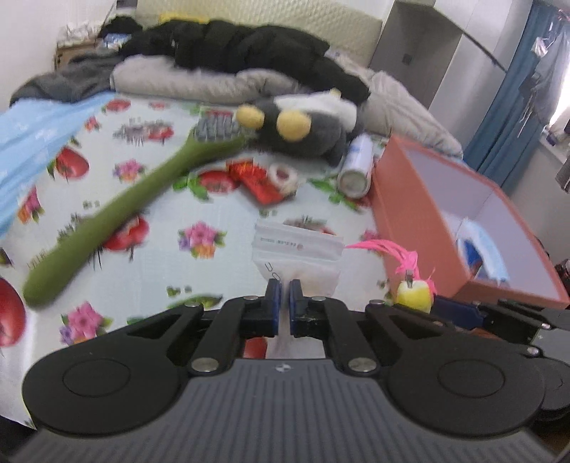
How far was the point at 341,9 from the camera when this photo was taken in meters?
1.477

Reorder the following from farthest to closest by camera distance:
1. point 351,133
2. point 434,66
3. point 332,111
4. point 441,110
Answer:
1. point 441,110
2. point 434,66
3. point 351,133
4. point 332,111

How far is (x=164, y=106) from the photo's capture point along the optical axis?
1.758ft

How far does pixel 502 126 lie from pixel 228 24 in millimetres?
2426

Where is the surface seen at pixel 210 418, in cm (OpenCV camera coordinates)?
(-1.5, 3.9, 4.1)

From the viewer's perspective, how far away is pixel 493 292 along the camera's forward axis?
0.649 feet

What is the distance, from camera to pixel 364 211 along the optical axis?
1.478 feet

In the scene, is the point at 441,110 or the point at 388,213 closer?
the point at 388,213

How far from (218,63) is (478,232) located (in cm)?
75.7

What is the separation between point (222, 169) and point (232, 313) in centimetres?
36.2

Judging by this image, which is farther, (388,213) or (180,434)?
(388,213)

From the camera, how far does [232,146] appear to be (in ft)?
1.450

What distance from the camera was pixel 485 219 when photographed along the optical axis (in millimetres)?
492

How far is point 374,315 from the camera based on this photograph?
0.090 meters

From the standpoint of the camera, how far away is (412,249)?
30.2 cm

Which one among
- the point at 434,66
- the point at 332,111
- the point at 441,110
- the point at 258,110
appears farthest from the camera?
the point at 441,110

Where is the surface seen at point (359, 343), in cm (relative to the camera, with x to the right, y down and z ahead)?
(2.1, 3.5, 6.9)

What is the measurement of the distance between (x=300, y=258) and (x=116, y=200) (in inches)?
9.46

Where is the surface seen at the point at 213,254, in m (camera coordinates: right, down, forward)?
(-0.083, 0.036, 0.298)

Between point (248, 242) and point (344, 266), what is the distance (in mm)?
127

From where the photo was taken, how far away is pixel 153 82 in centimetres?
56.3

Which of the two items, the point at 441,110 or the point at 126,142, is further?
the point at 441,110

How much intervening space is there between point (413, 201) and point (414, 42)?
2.276m
